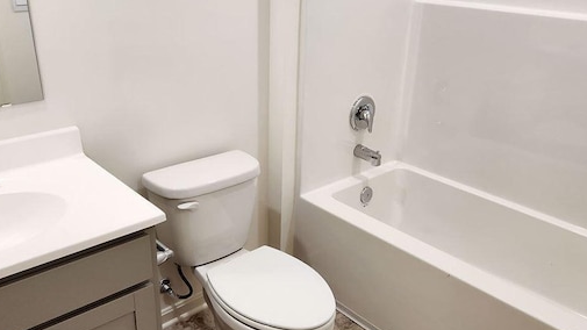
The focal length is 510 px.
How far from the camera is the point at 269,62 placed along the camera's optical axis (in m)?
1.95

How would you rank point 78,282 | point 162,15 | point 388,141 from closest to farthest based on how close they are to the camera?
point 78,282 → point 162,15 → point 388,141

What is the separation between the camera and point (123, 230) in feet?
3.90

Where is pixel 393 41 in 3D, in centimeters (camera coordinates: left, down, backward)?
(-44, -54, -226)

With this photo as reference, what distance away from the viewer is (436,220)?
2.39 meters

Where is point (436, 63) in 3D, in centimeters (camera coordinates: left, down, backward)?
(-63, -45, -229)

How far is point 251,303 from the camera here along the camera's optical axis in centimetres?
155

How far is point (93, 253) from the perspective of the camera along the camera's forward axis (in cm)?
118

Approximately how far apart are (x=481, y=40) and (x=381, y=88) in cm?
45

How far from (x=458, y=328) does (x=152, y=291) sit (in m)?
1.01

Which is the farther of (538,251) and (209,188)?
(538,251)

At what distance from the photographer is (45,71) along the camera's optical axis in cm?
145

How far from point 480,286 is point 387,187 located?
862mm

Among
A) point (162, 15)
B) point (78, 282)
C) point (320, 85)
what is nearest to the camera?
point (78, 282)

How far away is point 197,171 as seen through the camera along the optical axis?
68.8 inches

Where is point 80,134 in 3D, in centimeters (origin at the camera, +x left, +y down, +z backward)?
(66, -10, -158)

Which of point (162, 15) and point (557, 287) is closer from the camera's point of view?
point (162, 15)

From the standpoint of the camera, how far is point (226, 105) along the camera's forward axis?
1894 millimetres

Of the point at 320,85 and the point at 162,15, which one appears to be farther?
the point at 320,85

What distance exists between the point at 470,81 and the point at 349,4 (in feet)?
2.08

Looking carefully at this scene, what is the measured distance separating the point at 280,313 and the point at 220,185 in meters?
0.46

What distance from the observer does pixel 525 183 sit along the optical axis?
6.93ft

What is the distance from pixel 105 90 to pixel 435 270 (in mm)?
1211
